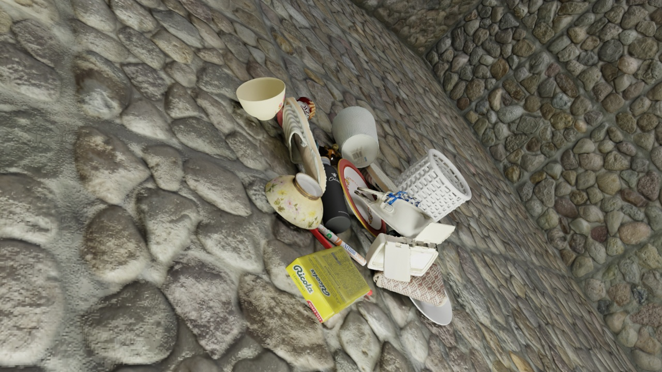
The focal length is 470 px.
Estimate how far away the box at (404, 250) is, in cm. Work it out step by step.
Opposite edges: (368, 248), (453, 230)
Actual size across the view ≈ 18.4 cm
Size in pixels = √((453 − 368)² + (248 − 230)²) = 87 px
Distance from the camera = focal length × actual size ÷ size in pixels = 470 × 18.4 ÷ 87 = 99.4 cm
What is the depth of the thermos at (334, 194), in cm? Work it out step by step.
Opposite edges: (329, 160), (333, 232)
Actual size across the view ≈ 17.3 cm
Size in pixels = √((333 − 329)² + (232 − 160)²) = 72 px
Distance from the camera = focal length × actual size ÷ size in pixels = 470 × 17.3 ÷ 72 = 112.9 cm
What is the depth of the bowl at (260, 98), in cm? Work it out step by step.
Opposite edges: (236, 93), (285, 93)
Actual size across the view ≈ 12.0 cm
Size in pixels = 285 − 236 = 49 px
Distance from the camera = focal length × actual size ÷ size in pixels = 470 × 12.0 ÷ 49 = 115.1 cm
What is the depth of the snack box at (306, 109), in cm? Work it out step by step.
Opposite edges: (275, 116), (315, 106)
Actual size across the view ≈ 10.9 cm
Size in pixels = √((315 − 275)² + (116 − 106)²) = 41 px
Distance from the camera = focal length × actual size ÷ size in pixels = 470 × 10.9 ÷ 41 = 125.0 cm
